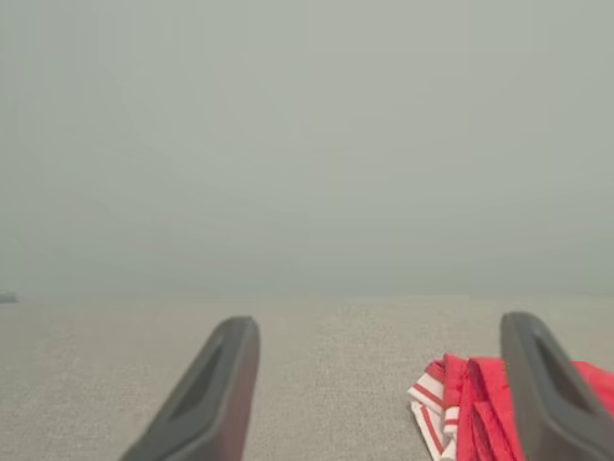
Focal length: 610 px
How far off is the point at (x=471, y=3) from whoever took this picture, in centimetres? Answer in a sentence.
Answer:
The point at (x=471, y=3) appears at a camera distance of 74.2 centimetres.
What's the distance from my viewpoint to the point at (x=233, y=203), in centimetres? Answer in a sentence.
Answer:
From the lens, the point at (x=233, y=203) is about 81.8 centimetres away.
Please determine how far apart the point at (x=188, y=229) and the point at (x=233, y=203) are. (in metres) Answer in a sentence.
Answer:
Going straight from the point at (x=188, y=229) to the point at (x=233, y=203) covers 0.069 metres.
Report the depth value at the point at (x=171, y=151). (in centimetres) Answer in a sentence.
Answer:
The z-distance from the camera to the point at (x=171, y=151) is 79.8 centimetres.
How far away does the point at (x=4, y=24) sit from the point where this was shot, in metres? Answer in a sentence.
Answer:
The point at (x=4, y=24) lies at roughly 0.760 metres from the camera.
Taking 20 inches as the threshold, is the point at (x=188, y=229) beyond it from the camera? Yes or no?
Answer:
Yes
